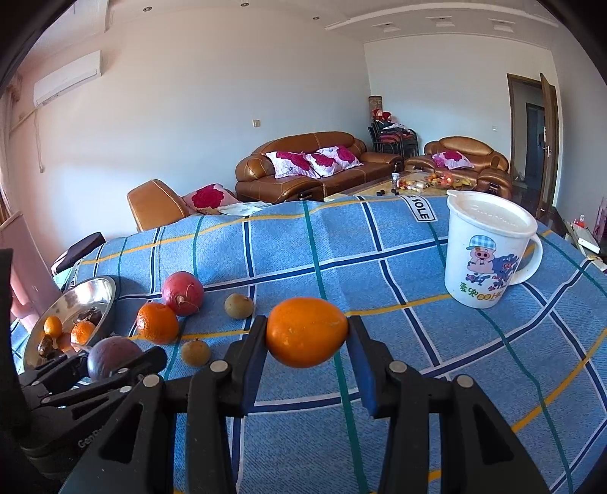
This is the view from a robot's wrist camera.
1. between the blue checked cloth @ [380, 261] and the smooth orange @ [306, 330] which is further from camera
The blue checked cloth.
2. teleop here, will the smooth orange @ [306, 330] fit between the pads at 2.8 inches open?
Yes.
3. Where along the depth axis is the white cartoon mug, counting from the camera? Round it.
6 inches.
